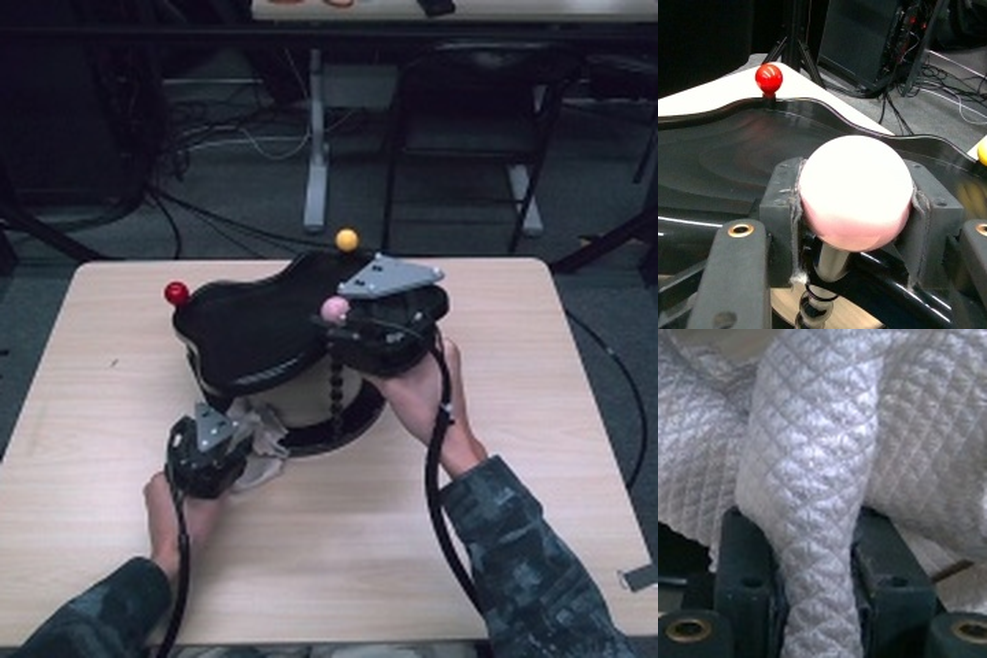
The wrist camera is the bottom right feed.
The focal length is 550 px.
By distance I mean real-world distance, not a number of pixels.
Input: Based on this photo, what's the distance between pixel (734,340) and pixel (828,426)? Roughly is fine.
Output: Between pixel (734,340) and pixel (828,426), the distance is 12cm.
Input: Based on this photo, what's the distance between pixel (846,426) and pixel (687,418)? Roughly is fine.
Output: Between pixel (846,426) and pixel (687,418), the distance is 3cm.
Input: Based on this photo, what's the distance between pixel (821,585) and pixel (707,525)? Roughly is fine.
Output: Between pixel (821,585) and pixel (707,525), the distance is 3cm.
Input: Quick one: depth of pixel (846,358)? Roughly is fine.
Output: The distance from the camera to pixel (846,358) comes out to 8cm.
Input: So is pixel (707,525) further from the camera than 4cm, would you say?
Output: Yes.
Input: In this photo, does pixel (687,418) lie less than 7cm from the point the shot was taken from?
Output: No.
